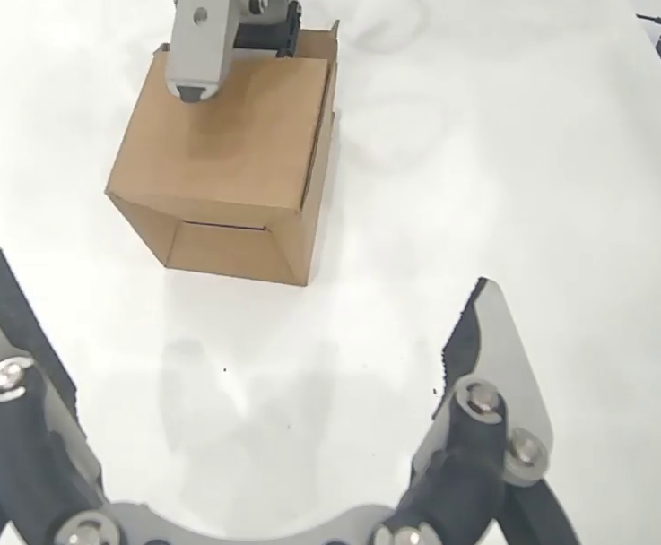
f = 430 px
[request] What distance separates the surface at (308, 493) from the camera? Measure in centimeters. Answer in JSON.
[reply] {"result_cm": 18.7}
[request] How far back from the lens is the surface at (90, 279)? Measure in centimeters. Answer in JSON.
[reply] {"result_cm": 22.3}
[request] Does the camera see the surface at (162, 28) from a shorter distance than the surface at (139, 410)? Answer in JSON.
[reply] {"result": false}
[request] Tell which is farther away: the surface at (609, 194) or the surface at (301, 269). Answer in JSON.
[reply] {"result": "surface at (609, 194)"}
